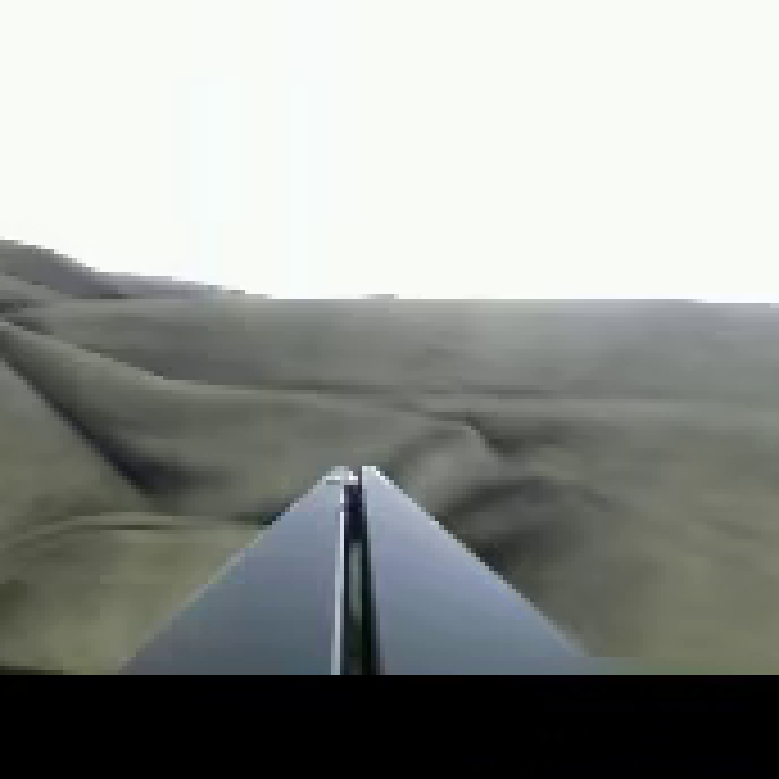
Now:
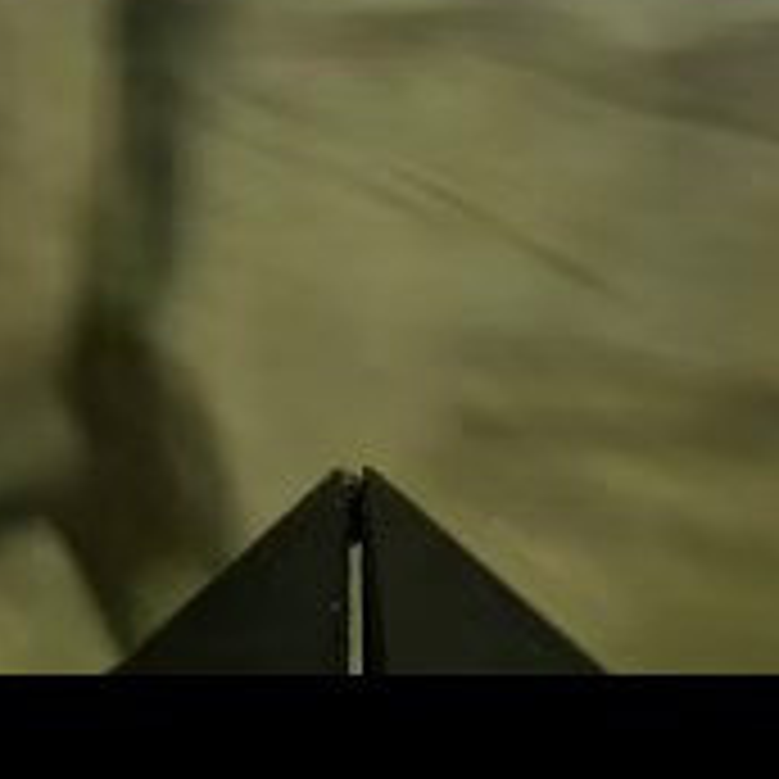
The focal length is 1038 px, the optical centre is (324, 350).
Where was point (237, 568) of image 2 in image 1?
on the gripper
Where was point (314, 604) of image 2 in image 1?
on the gripper
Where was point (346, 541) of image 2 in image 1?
on the gripper
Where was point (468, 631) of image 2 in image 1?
on the gripper
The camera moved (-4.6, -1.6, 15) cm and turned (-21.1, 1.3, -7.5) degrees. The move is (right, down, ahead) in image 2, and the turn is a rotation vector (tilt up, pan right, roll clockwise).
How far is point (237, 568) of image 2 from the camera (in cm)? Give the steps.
Same point in image 1: it moves with the camera, so can't triangulate
Estimated depth ≈ 12.6 cm
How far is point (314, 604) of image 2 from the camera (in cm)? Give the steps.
Same point in image 1: it moves with the camera, so can't triangulate
Estimated depth ≈ 11.6 cm
